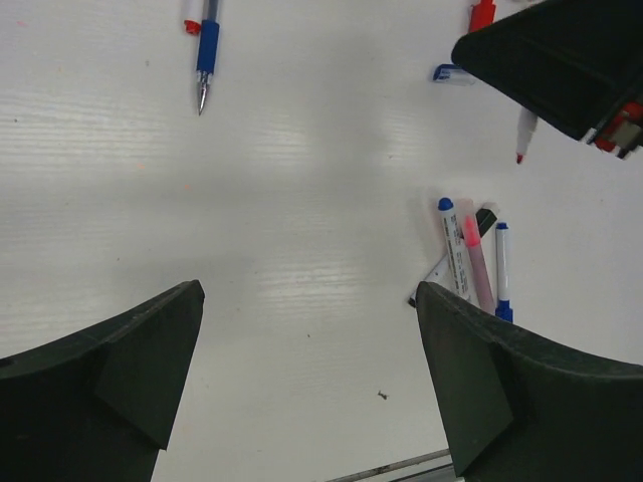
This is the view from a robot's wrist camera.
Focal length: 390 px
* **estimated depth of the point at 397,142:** 30 centimetres
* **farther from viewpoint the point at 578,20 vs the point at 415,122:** the point at 415,122
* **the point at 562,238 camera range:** 38 centimetres
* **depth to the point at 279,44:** 25 centimetres
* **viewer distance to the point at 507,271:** 36 centimetres
